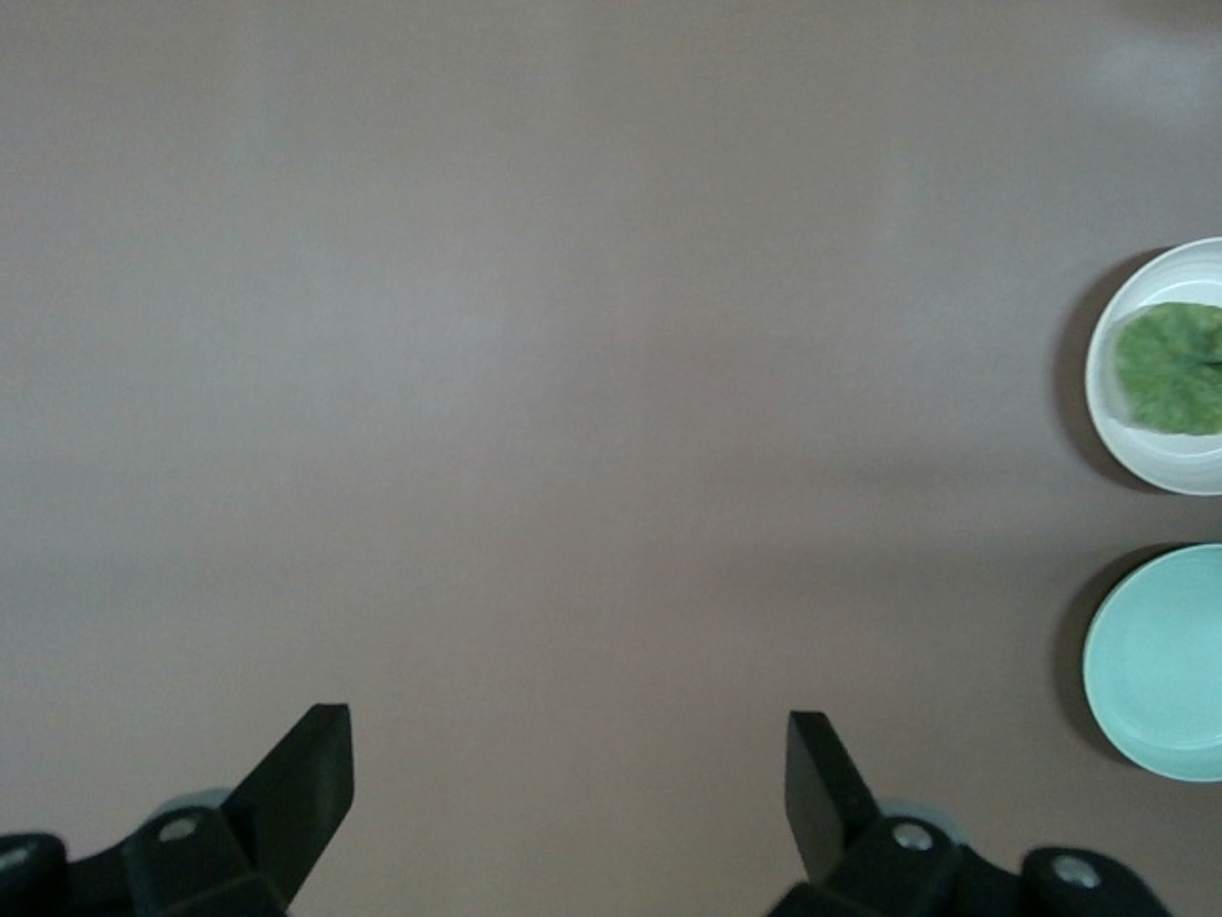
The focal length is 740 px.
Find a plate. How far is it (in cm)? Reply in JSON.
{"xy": [1152, 660], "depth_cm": 60.1}
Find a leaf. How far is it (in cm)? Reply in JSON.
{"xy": [1169, 352], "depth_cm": 57.2}
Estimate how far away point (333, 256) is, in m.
0.592
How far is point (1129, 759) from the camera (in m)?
0.620
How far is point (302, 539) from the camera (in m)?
0.617
